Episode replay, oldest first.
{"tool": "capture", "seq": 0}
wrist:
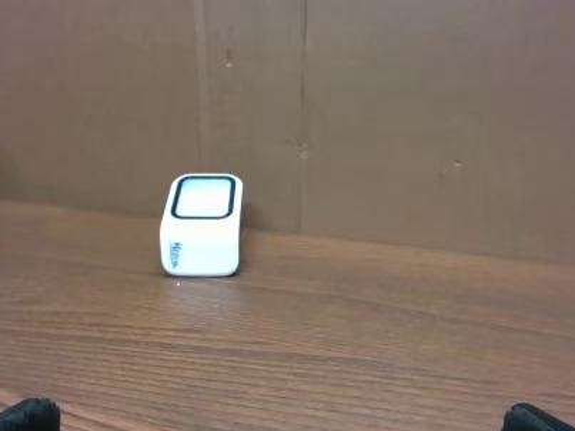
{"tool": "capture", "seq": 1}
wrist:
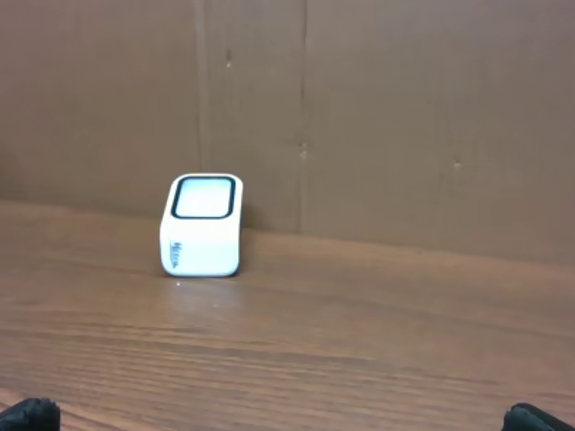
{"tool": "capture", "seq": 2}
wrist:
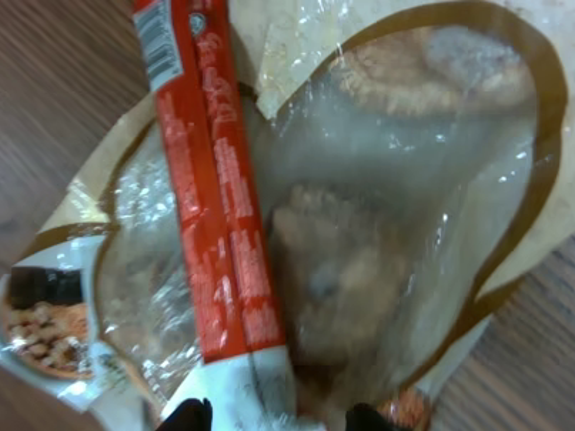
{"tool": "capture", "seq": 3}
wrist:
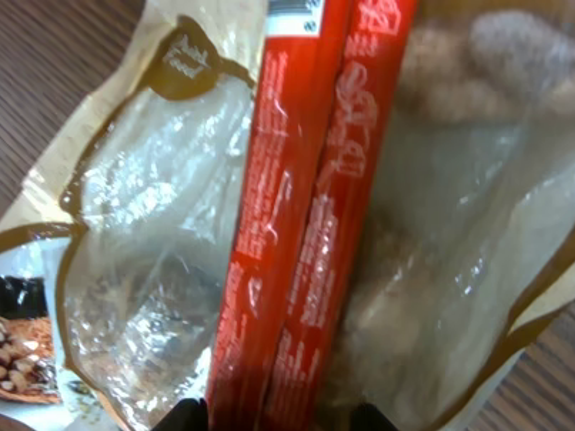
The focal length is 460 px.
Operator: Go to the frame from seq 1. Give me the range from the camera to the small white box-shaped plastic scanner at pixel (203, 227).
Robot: 51.8 centimetres
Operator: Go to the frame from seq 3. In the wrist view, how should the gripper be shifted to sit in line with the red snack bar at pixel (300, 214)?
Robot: 0.3 centimetres right, 4.4 centimetres up
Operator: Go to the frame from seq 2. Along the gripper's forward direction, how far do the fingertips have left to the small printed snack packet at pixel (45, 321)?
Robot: 5.7 centimetres
